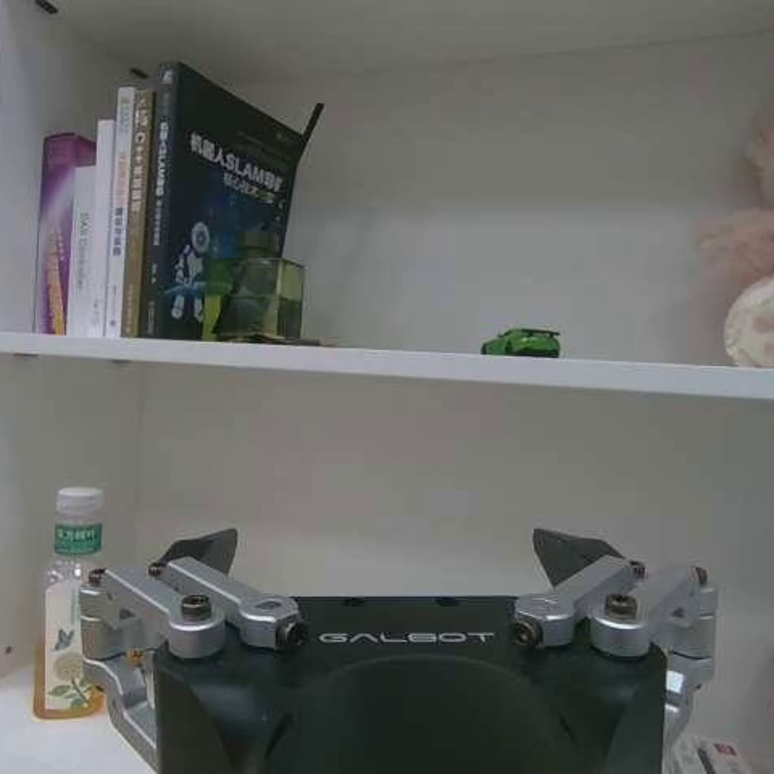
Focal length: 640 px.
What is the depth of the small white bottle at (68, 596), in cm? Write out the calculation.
Real size: about 20.5 cm
Edge pixels: (68, 487), (68, 716)
Size in the image = 716 - 487 = 229 px
Depth = focal length * real size / size in the image = 640 * 20.5 / 229 = 57.3 cm
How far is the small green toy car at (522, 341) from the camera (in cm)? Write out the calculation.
Real size: about 5.5 cm
Edge pixels: (489, 340), (559, 344)
Size in the image = sqrt((559 - 489)^2 + (344 - 340)^2) = 70 px
Depth = focal length * real size / size in the image = 640 * 5.5 / 70 = 50.3 cm
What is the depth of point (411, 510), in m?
0.691
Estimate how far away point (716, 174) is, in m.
0.592
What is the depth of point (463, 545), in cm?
67.3
